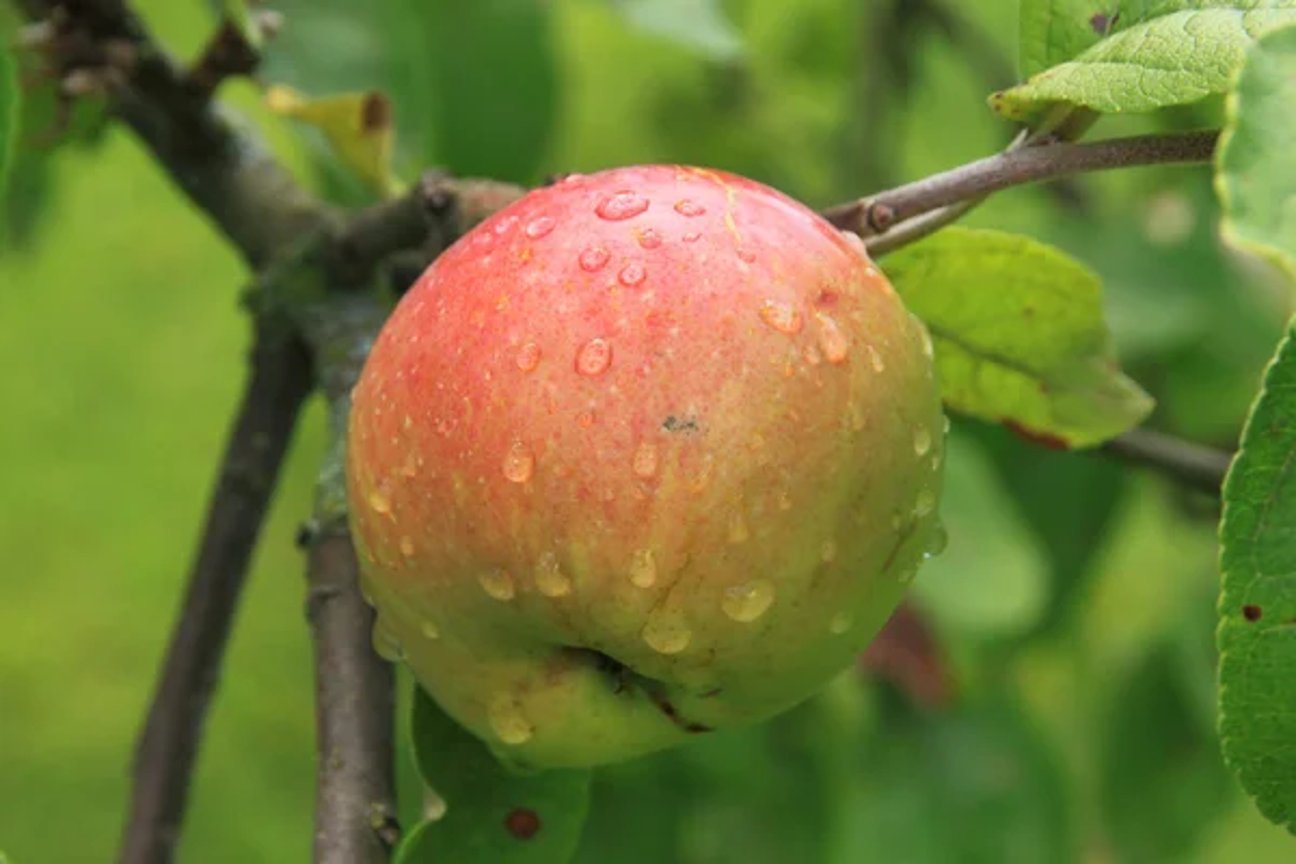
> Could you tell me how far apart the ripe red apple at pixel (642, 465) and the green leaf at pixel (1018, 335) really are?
approximately 3.3 inches
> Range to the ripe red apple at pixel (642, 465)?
approximately 11.2 inches
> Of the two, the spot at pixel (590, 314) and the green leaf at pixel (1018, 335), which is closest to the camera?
the spot at pixel (590, 314)
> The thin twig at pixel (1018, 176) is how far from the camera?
approximately 12.2 inches
